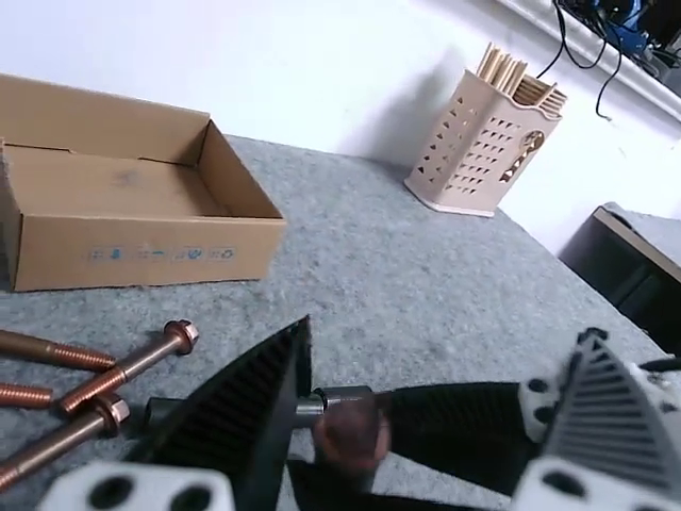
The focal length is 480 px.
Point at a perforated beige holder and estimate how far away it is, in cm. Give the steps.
Pixel: (484, 144)
Edges: (448, 210), (511, 98)
Apparent size = √((511 − 448)² + (210 − 98)²) = 129 px
Physical size ≈ 15.3 cm
Distance from the camera = focal length × physical size / apparent size = 480 × 15.3 / 129 = 56.9 cm
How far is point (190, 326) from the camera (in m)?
0.26
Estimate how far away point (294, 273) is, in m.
0.37
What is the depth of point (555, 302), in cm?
54.7
